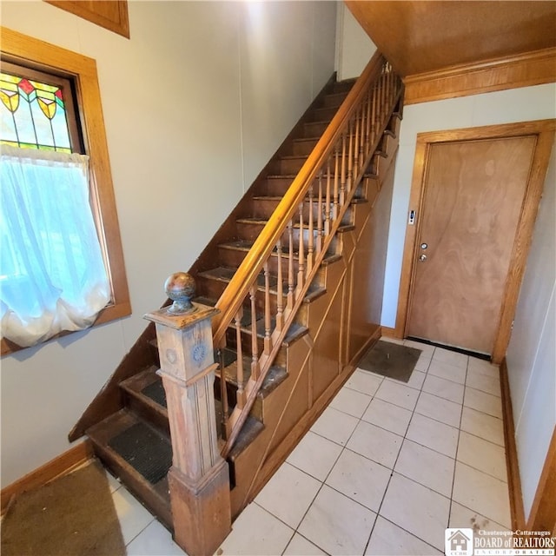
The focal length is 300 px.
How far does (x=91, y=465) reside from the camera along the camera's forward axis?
5.81 feet

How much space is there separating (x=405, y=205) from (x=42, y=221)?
2.83 m

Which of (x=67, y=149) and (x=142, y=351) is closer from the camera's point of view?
(x=67, y=149)

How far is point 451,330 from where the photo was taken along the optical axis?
2.97 metres

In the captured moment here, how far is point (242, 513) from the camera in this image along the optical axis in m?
1.50

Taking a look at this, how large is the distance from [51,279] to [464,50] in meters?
3.04

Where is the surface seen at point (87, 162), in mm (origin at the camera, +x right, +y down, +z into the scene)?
(-1024, -618, 1593)

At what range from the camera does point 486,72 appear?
7.67 ft

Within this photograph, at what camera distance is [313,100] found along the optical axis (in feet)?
10.8

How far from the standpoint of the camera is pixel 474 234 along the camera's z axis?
106 inches

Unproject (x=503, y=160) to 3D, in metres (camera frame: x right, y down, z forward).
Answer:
(1.87, -0.98, 2.47)

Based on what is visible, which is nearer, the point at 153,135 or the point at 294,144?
the point at 153,135

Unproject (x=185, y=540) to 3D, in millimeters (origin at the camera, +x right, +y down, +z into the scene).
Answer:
(-412, 1169, 1319)

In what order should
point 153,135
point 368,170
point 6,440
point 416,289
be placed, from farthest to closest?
point 416,289
point 368,170
point 153,135
point 6,440

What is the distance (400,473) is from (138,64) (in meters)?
2.85

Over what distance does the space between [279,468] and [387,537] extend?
0.62 meters

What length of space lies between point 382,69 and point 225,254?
6.43 ft

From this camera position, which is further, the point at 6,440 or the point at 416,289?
the point at 416,289

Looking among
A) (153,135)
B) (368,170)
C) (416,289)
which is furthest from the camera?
(416,289)

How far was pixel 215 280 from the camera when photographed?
2.26 m

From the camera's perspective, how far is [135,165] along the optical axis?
1835 millimetres

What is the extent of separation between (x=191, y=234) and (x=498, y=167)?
2.59m

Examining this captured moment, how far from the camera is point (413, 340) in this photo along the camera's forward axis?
10.4 ft
